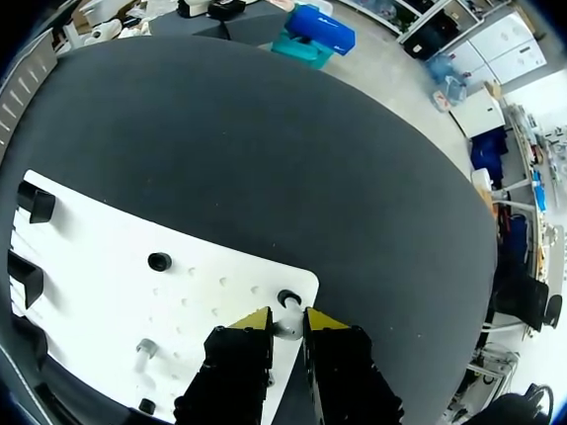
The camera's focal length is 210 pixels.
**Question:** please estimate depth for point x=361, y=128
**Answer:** 17.1 cm

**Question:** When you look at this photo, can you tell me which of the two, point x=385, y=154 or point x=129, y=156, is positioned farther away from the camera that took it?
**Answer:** Point x=385, y=154

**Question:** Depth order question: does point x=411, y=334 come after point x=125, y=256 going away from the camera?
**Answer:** Yes

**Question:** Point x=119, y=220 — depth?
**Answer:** 10.3 cm

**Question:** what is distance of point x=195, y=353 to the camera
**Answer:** 10.2 cm

